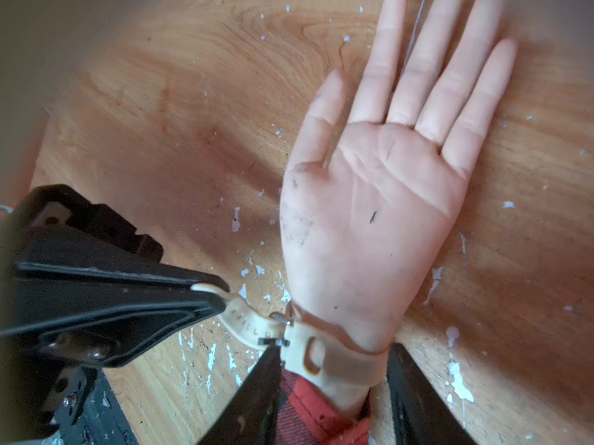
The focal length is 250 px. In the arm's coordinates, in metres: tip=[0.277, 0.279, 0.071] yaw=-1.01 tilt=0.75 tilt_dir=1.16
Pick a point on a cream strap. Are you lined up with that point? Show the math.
Cream strap: at (316, 356)
Where the gripper would land, going straight down: (351, 347)
Error right in the picture: about -0.014 m
Error up in the picture: about -0.003 m
Picture right, in the arm's axes = (cos(yaw), sin(yaw)) = (cos(-1.01), sin(-1.01)) = (0.532, -0.847)
Picture up, in the arm's axes = (-sin(yaw), cos(yaw)) = (0.847, 0.532)
Move = error right * picture right + error up * picture up = -0.014 * (0.532, -0.847) + (-0.003) * (0.847, 0.532) = (-0.010, 0.010) m
New position = tip + move = (0.277, 0.279) + (-0.010, 0.010) = (0.267, 0.289) m
Length of the move = sqrt((-0.010)^2 + 0.010^2) = 0.014 m
Lined up (within 0.02 m)? 0.014 < 0.02, so yes
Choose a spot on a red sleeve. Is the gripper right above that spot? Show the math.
Red sleeve: at (311, 424)
Where the gripper would land, going straight down: (351, 347)
Error right in the picture: about -0.016 m
Error up in the picture: about -0.029 m
Picture right, in the arm's axes = (cos(yaw), sin(yaw)) = (cos(-1.01), sin(-1.01)) = (0.532, -0.847)
Picture up, in the arm's axes = (-sin(yaw), cos(yaw)) = (0.847, 0.532)
Move = error right * picture right + error up * picture up = -0.016 * (0.532, -0.847) + (-0.029) * (0.847, 0.532) = (-0.033, -0.002) m
New position = tip + move = (0.277, 0.279) + (-0.033, -0.002) = (0.244, 0.277) m
Length of the move = sqrt((-0.033)^2 + (-0.002)^2) = 0.033 m
Lined up (within 0.02 m)? 0.033 >= 0.02, so no
